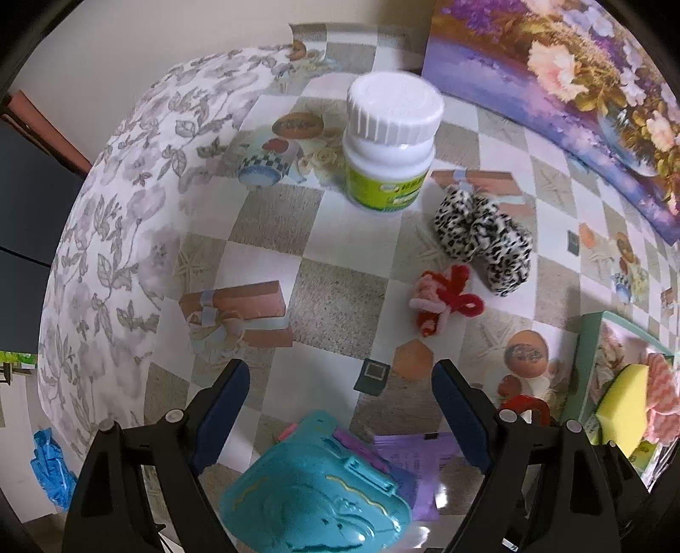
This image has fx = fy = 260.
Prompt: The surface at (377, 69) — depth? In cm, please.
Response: 23.8cm

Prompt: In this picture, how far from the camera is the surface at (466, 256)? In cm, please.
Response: 17.0cm

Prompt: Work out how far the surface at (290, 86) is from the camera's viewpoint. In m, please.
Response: 0.238m

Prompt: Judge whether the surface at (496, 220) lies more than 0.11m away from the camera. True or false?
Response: true

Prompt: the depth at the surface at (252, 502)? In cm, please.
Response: 8.5cm

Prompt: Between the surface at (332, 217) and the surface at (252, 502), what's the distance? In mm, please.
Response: 197mm

